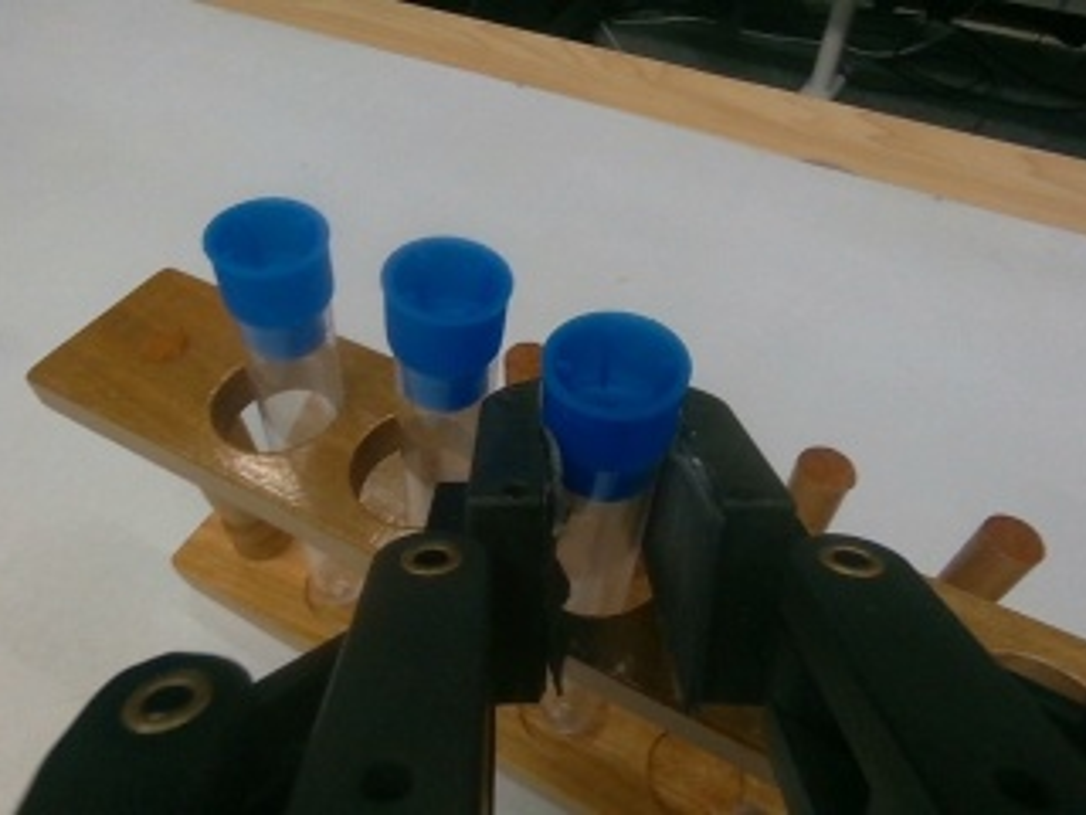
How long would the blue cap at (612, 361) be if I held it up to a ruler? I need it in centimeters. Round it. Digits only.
2
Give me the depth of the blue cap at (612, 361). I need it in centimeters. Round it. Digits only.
8
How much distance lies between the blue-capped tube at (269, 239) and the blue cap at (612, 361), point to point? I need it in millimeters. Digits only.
54
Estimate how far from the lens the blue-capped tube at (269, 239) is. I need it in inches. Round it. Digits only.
4
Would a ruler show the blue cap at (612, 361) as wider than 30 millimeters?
No
